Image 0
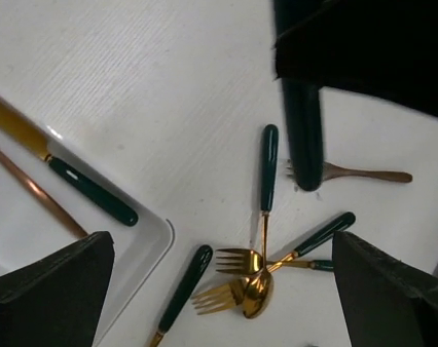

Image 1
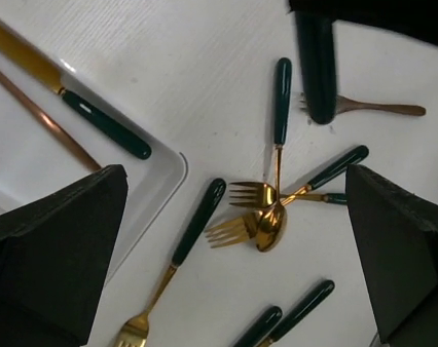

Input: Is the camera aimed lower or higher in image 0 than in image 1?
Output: higher
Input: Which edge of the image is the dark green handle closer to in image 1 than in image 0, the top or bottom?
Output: top
